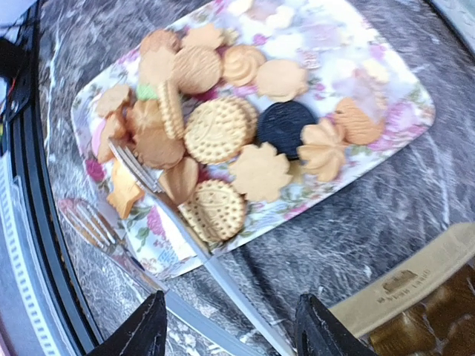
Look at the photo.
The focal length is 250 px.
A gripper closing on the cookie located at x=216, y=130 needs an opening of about 4.5 cm.
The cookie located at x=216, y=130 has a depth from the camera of 17.9 cm.
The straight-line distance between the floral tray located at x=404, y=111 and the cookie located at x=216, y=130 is 15.6 cm.
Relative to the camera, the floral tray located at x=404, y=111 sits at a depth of 17.1 cm.
